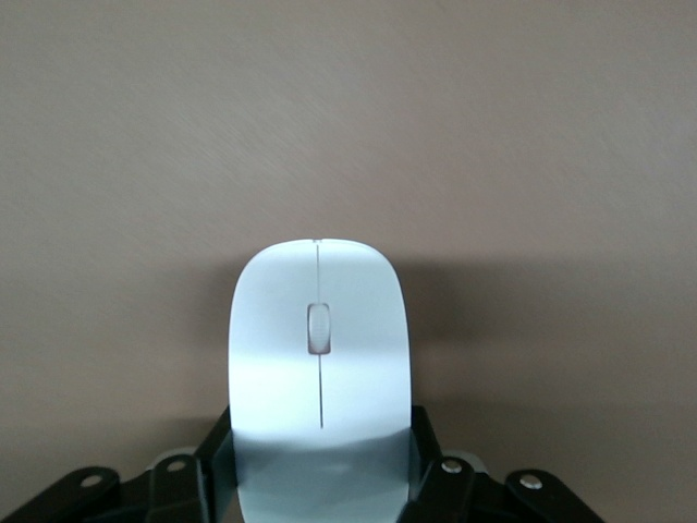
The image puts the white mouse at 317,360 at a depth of 131 mm.
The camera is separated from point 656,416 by 168 mm.
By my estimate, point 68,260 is 150 mm from the camera.
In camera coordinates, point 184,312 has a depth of 154 mm.
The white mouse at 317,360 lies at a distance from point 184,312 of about 57 mm.
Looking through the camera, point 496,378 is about 162 mm away.
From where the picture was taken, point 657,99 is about 155 mm away.
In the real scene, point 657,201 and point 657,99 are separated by 37 mm, point to point.
